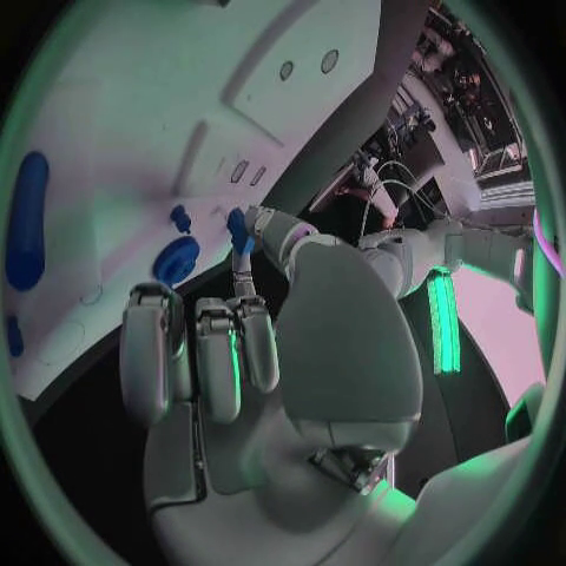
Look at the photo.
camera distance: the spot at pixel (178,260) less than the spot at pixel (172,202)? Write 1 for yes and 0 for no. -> 0
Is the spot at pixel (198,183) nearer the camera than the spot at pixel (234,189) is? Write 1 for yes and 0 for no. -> 1
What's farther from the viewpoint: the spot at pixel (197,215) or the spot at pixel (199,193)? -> The spot at pixel (197,215), it's more distant.
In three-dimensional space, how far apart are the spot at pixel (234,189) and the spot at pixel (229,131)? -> Roughly 6.5 cm.
